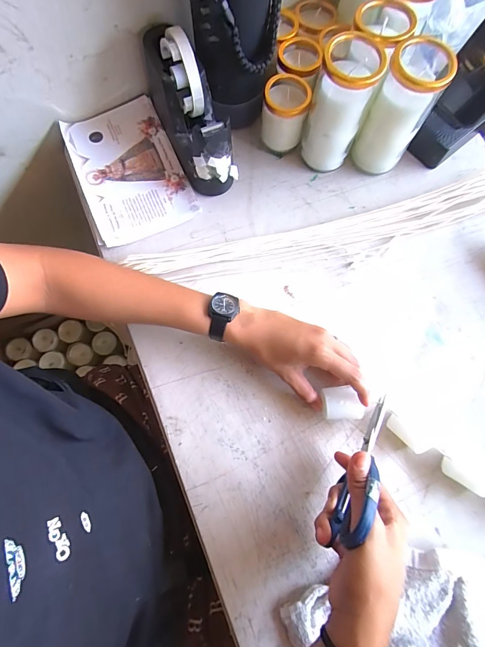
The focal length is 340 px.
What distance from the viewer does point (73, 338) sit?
3.290 feet

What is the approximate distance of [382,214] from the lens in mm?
473

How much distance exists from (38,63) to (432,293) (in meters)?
0.591

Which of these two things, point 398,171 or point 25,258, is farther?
point 398,171

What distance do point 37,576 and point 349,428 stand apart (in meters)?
0.318

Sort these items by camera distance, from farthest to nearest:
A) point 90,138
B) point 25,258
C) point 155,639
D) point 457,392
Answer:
1. point 90,138
2. point 457,392
3. point 155,639
4. point 25,258

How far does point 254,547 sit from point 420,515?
0.609 ft

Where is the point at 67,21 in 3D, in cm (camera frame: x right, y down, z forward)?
(-21.3, -36.7, 40.9)

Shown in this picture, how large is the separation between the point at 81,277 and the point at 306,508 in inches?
13.44

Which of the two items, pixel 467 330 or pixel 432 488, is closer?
pixel 432 488

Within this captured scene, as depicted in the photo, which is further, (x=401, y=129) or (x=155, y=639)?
(x=401, y=129)

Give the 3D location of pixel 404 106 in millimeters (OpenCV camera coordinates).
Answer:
(188, -252, 391)

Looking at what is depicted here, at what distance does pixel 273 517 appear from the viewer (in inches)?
14.41

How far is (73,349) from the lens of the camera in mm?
993

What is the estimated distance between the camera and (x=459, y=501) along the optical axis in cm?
38.0

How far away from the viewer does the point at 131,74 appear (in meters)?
0.482

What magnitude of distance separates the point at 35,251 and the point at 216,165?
233 mm

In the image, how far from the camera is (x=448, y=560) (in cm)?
34.8

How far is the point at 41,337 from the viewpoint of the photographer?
99.2 cm

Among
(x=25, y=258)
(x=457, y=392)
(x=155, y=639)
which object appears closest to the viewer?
(x=25, y=258)

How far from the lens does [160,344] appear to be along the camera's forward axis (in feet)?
1.358

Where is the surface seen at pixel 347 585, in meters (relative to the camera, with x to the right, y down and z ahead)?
(0.083, 0.208, 0.267)

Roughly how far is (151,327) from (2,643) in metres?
0.291
